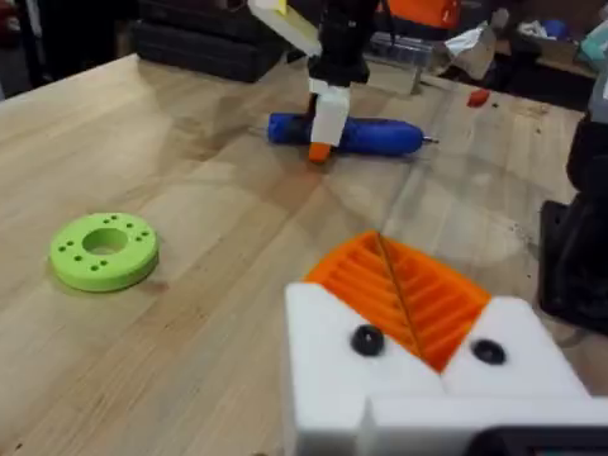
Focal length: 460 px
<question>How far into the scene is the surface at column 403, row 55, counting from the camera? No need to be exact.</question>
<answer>79 cm</answer>
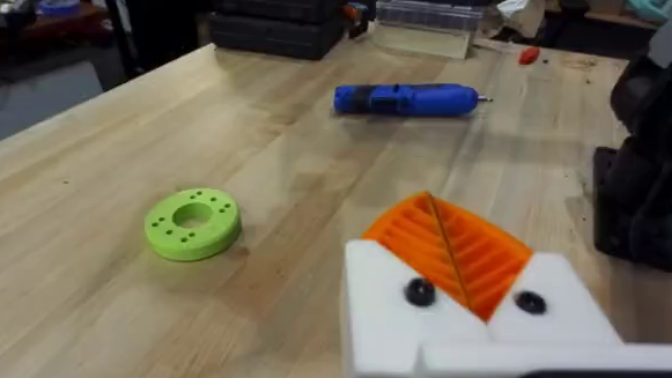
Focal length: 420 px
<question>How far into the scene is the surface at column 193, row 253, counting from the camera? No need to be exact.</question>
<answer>38 cm</answer>
